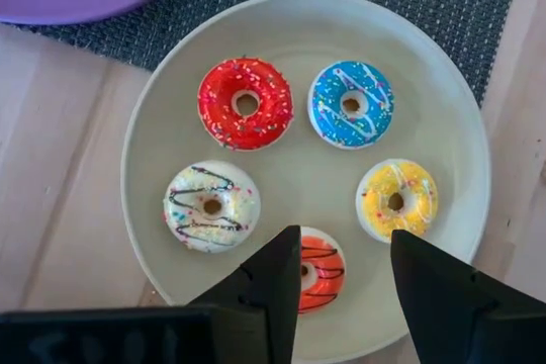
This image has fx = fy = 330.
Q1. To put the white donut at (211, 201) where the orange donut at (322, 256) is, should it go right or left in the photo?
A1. right

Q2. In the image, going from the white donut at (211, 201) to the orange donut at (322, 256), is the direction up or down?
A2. down

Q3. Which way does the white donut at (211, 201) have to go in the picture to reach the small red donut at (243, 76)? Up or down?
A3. up

